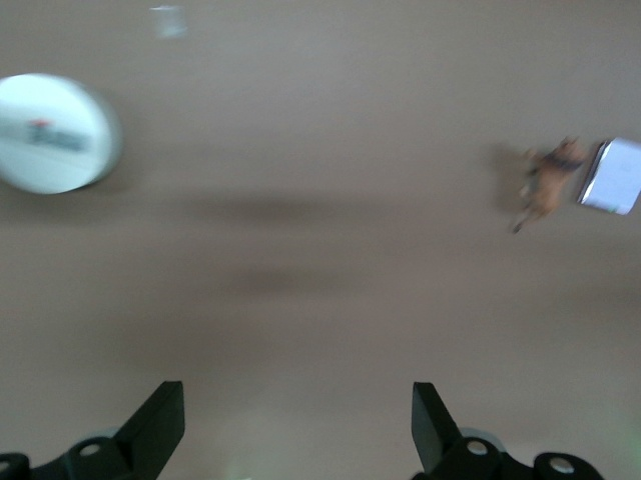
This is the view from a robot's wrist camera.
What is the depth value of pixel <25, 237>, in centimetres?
It's 45.8cm away.
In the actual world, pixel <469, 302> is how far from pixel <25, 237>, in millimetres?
About 586mm.
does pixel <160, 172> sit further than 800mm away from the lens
nope
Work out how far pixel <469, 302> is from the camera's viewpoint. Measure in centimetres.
It's roughly 56.7cm from the lens.
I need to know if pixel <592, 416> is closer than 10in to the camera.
nope
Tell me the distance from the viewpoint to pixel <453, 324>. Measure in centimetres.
I'd say 57.5cm.
